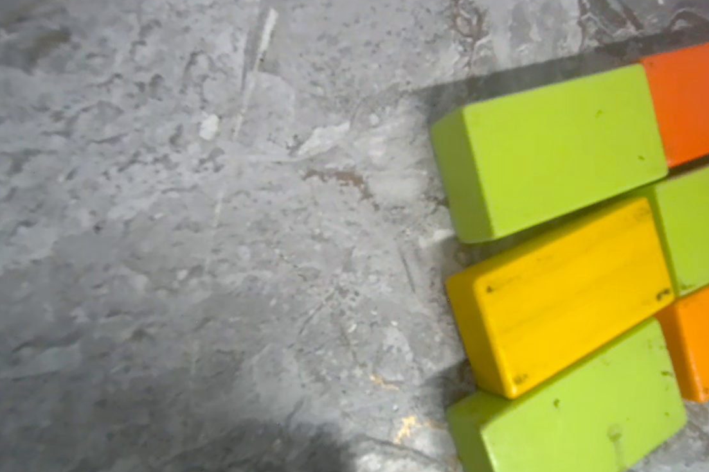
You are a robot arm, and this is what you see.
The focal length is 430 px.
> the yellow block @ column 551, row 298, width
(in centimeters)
To grasp the yellow block @ column 551, row 298, the gripper must open about 2.9 centimeters.
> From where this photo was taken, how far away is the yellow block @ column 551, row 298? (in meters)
Measured from the camera, the yellow block @ column 551, row 298 is 0.102 meters away.
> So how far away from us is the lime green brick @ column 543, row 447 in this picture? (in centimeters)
The lime green brick @ column 543, row 447 has a depth from the camera of 9.8 centimeters.
